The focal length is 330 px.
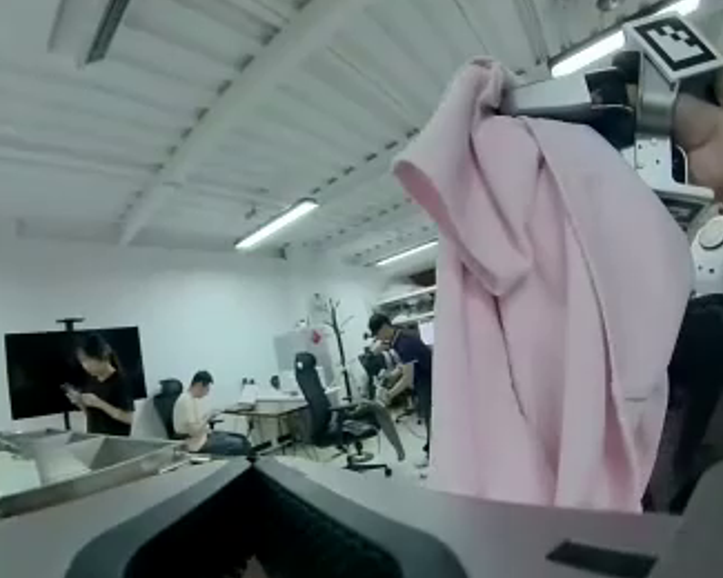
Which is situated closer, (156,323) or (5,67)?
(5,67)

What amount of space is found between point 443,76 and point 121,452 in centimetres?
289.4

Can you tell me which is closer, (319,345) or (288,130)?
(288,130)

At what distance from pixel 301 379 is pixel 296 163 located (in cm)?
196.5

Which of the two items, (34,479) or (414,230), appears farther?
(414,230)

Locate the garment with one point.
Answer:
(561, 323)

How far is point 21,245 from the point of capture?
2066 mm

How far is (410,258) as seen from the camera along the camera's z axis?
230.99 inches

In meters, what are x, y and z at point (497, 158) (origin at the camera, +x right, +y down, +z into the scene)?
(0.102, -0.092, 0.242)

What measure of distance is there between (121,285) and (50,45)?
266.7 cm

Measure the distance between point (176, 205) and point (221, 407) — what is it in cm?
235.2

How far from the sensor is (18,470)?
0.398m

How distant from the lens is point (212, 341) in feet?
11.985

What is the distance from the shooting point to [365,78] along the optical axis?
2.140 meters

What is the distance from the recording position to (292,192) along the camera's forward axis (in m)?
3.509

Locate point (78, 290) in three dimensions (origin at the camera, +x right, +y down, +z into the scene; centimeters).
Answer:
(-270.1, 1.8, 248.9)

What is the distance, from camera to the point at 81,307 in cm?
247.4

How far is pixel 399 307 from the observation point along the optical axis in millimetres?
6156
